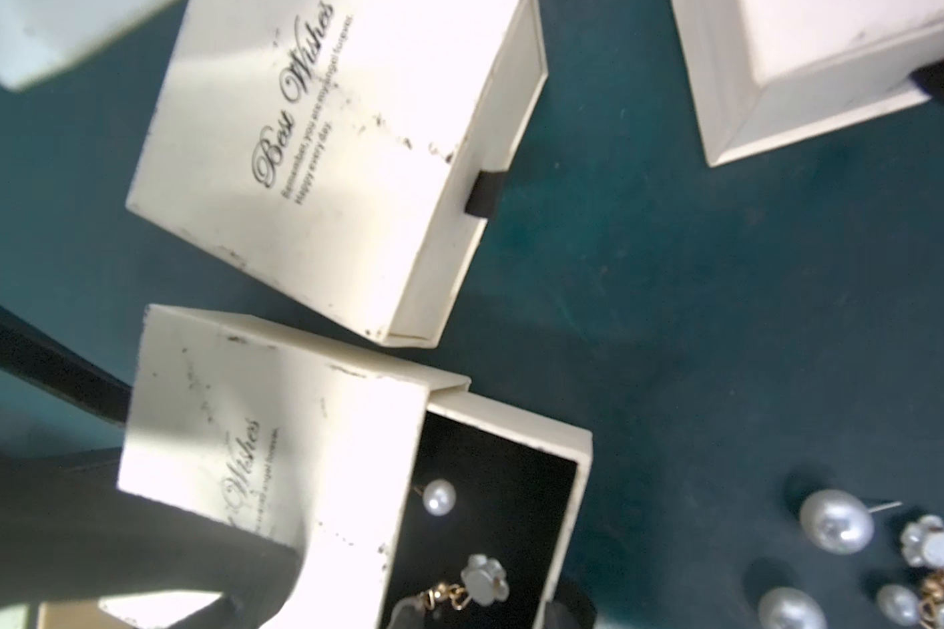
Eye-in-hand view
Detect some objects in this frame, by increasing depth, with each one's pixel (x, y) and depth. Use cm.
1. pearl stud earring: [836, 521], 10.5 cm
2. pearl stud earring: [898, 603], 10.7 cm
3. white flower earring: [484, 578], 12.4 cm
4. pearl stud earring: [438, 496], 12.7 cm

